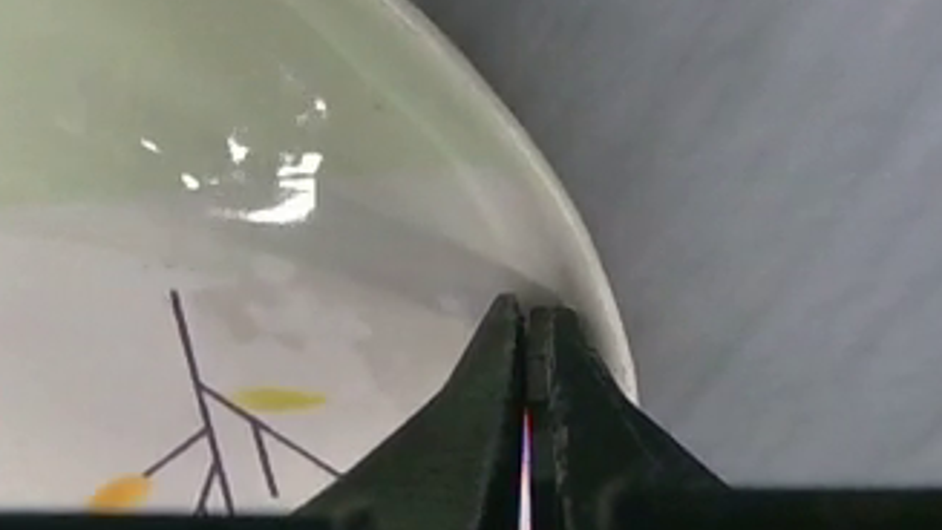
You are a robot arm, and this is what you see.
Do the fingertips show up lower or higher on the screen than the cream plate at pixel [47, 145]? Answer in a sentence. In the picture, the fingertips appear lower than the cream plate at pixel [47, 145].
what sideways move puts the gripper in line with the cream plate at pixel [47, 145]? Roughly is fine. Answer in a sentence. Laterally, the cream plate at pixel [47, 145] lies away from the gripper tips by 6 centimetres to the left.
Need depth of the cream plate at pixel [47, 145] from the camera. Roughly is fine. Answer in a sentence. Relative to the camera, the cream plate at pixel [47, 145] sits at a depth of 14 centimetres.
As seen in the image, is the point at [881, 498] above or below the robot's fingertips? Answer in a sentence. In the image, the point at [881, 498] is below the robot's fingertips.
